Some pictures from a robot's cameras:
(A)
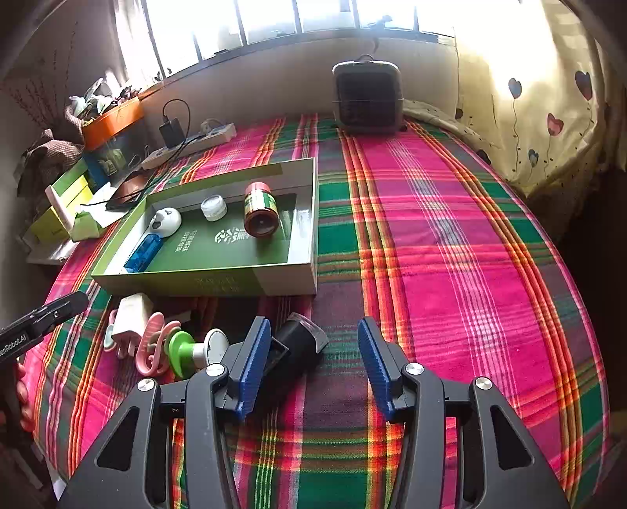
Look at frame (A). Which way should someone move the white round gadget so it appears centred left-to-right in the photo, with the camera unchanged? Right.
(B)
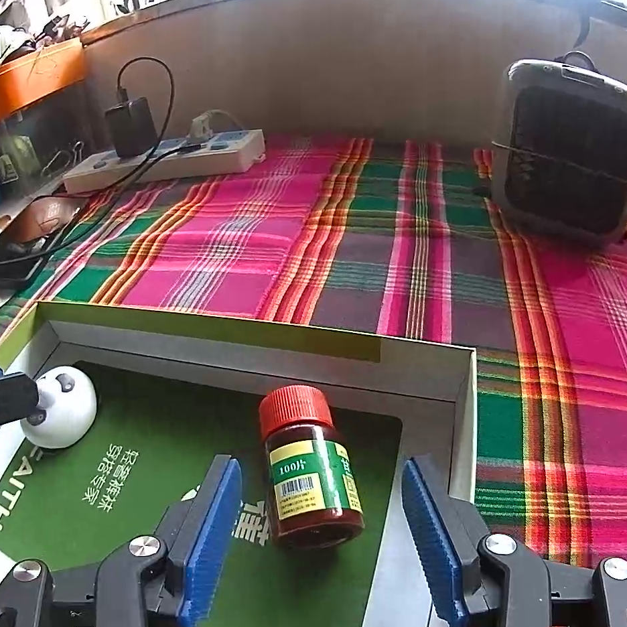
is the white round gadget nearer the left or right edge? Left.
